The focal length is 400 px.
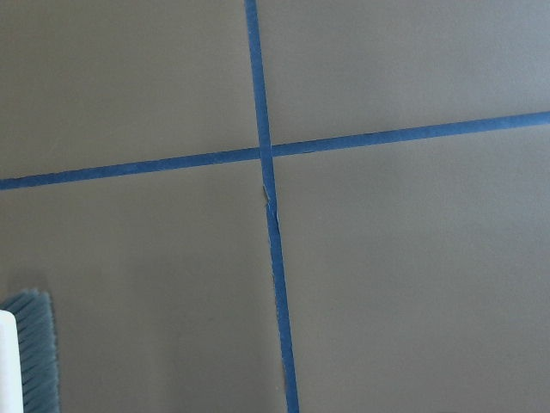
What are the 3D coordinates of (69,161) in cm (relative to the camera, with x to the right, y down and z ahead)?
(-18.5, -3.9, 35.5)

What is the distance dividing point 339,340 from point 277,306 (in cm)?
5.9

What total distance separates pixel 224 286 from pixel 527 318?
0.823ft

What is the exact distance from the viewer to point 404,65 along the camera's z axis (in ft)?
1.103

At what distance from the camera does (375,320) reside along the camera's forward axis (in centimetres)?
33.2

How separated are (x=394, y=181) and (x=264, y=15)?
182 mm

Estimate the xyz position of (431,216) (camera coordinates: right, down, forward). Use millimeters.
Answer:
(130, 9, 331)

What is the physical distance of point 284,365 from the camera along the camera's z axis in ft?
1.102

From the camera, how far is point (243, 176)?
343 mm

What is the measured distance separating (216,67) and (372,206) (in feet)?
0.592

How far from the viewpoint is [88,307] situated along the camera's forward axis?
0.350 m

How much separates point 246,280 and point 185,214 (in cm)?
7.8

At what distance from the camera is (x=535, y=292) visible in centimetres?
32.3

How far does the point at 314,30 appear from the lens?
0.343 metres

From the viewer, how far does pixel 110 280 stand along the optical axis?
349 mm

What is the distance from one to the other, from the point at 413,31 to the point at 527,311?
0.820ft

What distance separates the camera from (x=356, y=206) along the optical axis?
336mm

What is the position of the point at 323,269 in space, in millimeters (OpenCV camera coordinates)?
(40, 55, 336)
